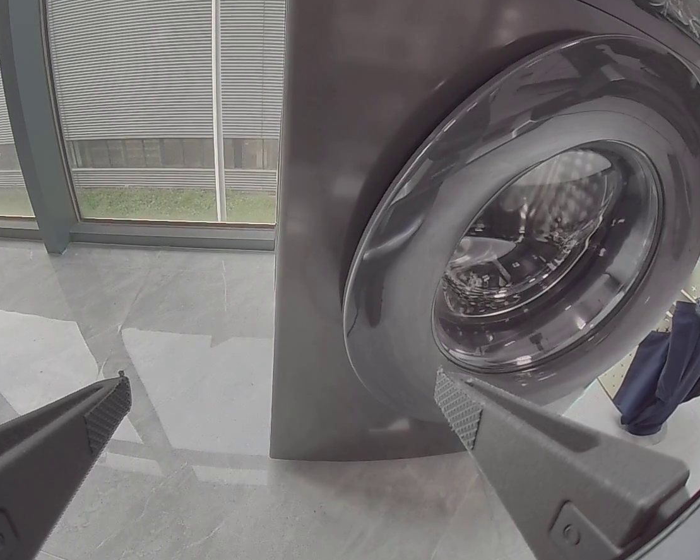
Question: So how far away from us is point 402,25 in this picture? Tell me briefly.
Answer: Depth: 7.0 inches.

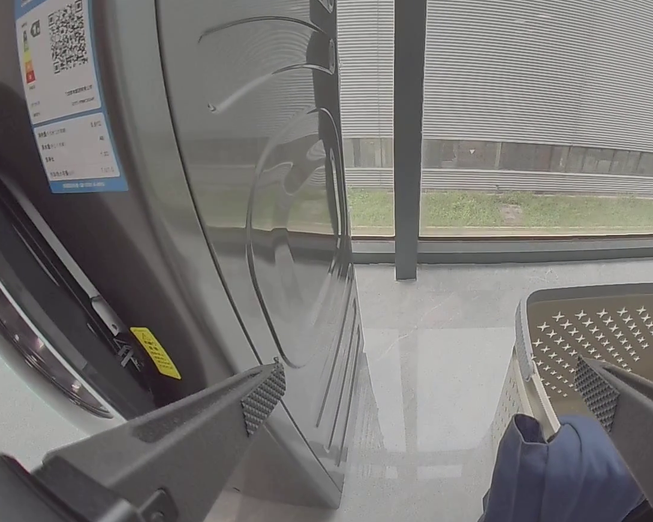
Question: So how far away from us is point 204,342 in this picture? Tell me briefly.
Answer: Depth: 7.8 inches.

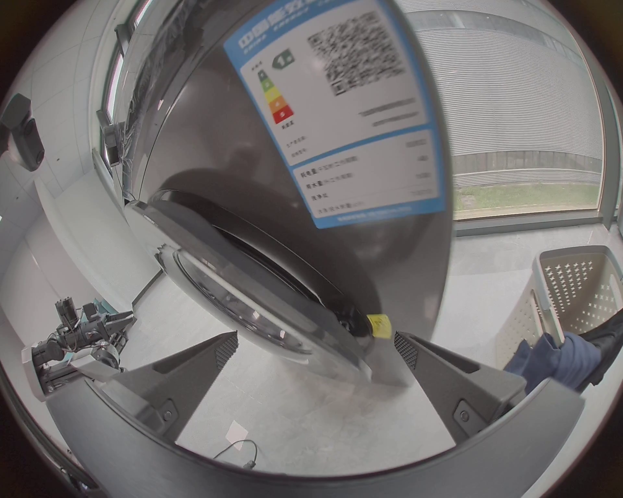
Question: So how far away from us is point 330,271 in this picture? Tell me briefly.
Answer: Depth: 4.7 inches.

